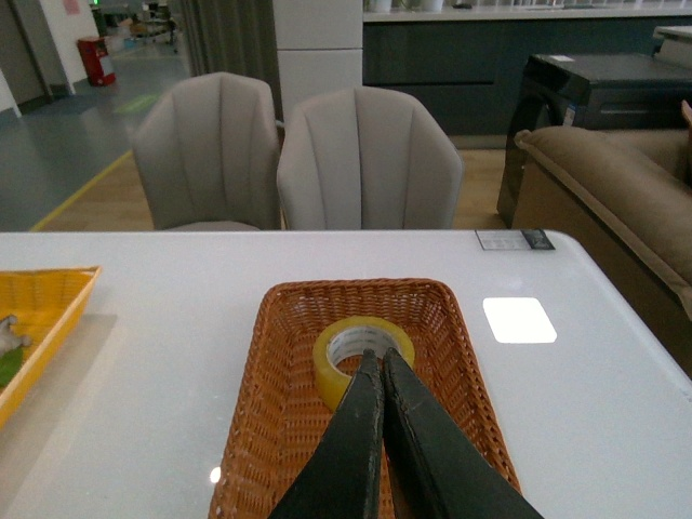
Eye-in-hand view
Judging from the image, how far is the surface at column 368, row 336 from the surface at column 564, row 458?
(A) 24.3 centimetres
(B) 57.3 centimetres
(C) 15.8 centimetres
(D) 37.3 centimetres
A
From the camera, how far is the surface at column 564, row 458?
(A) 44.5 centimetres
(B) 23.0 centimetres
A
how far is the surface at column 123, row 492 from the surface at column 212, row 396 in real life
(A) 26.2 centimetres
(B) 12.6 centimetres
B
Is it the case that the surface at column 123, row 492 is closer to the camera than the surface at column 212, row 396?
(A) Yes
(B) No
A
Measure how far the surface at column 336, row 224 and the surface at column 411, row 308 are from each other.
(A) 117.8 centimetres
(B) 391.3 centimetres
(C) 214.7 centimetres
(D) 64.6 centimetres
D
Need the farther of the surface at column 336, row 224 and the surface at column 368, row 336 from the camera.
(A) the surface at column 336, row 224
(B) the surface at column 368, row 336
A
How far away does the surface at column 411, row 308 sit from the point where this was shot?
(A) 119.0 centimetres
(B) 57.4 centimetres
B
